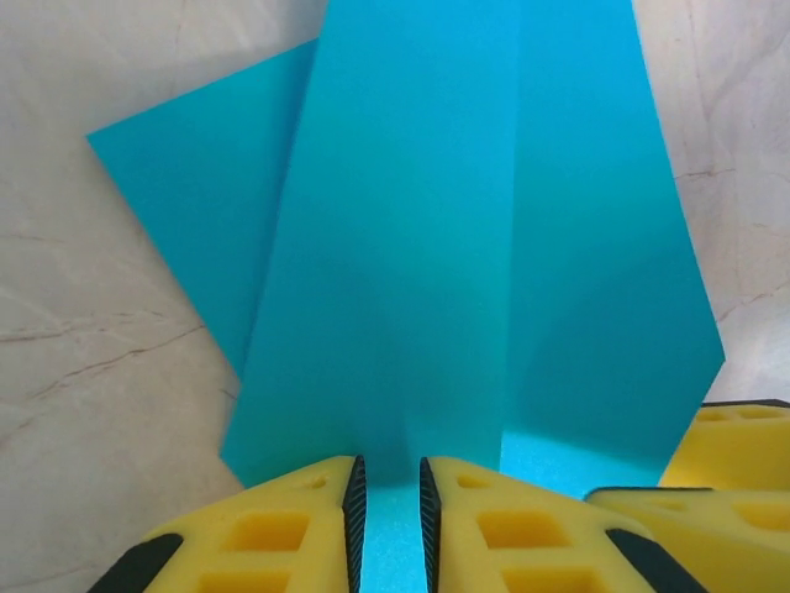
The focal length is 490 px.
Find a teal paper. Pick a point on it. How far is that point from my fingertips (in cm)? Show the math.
Where the fingertips would meet: at (392, 481), depth ≈ 9.3 cm
Teal paper: at (195, 163), depth ≈ 6.8 cm
Ahead = object depth - fingertip depth = 6.8 - 9.3 = -2.5 cm
Right of the fingertips ≈ -2.8 cm
Down from the fingertips ≈ -5.4 cm
Total distance = √(ahead² + right² + down²) = √((-2.5)² + (-2.8)² + (-5.4)²) = 6.6 cm
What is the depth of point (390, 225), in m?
0.083
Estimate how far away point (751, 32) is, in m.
0.129
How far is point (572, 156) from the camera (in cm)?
10.0
